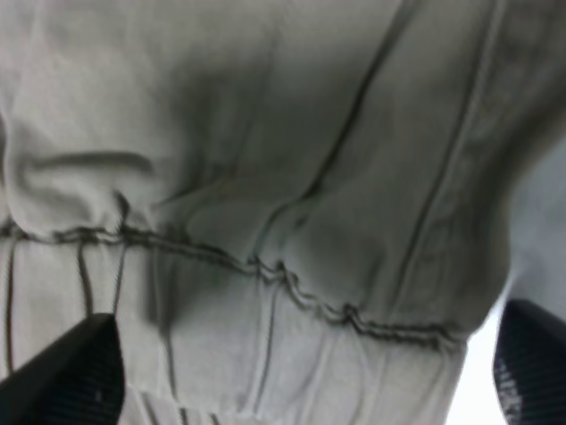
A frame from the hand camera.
1. Say the depth of the gathered waistband at pixel (265, 270). I need it in centimeters.
The depth is 12.2 cm.
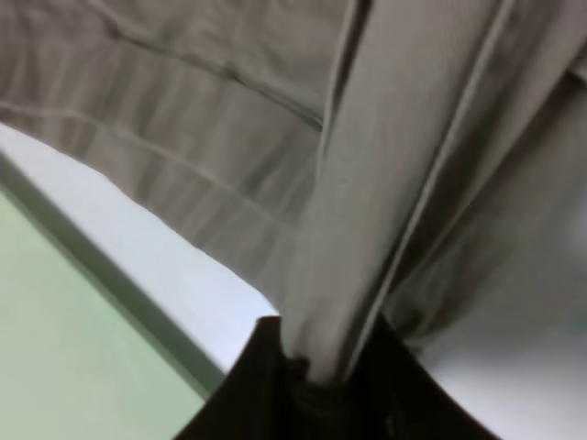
2. Say the depth of the spot at (6, 280). I need it in centimeters.
The depth is 25.5 cm.
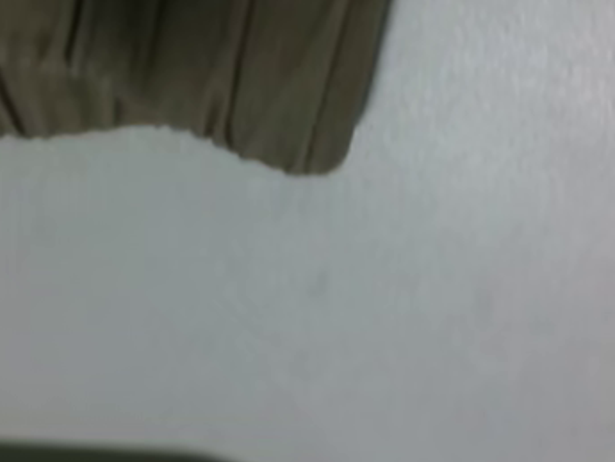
3. Say the depth of the spot at (50, 355). I need it in centimeters.
The depth is 21.3 cm.
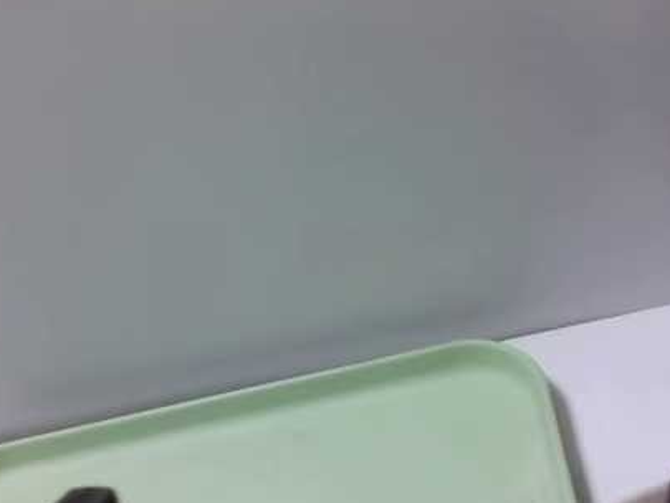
4. Say the depth of the spot at (589, 141). I need it in centimeters.
The depth is 36.9 cm.
